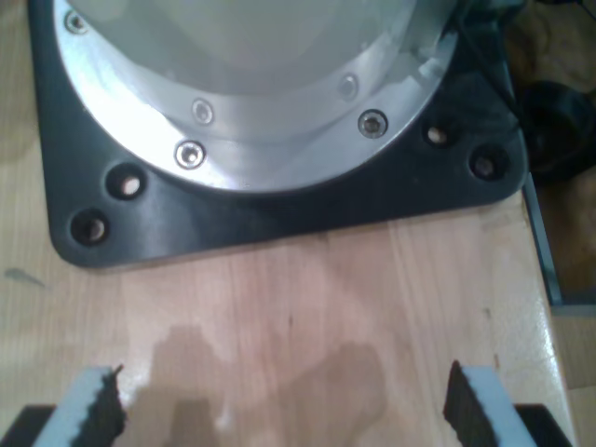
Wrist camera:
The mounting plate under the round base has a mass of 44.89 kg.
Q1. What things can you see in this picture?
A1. metal base, dark mounting plate, bolts, wooden surface, gripper fingers

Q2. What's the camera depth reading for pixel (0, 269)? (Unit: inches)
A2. 6.9 in

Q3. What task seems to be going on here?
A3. No clear task is under way; the gripper is just open over an empty stretch of the surface.

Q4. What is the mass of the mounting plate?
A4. 44.89 kg

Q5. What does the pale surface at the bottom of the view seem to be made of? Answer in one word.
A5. wood

